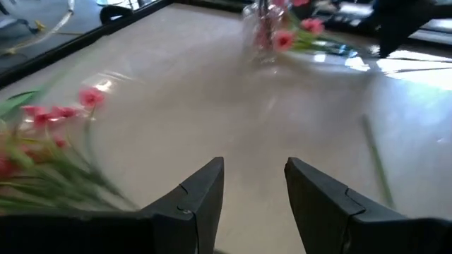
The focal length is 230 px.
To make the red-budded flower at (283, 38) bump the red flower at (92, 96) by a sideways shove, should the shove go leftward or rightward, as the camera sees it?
leftward
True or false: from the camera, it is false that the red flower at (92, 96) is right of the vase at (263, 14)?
true
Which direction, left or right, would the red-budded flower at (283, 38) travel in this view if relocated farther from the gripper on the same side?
right
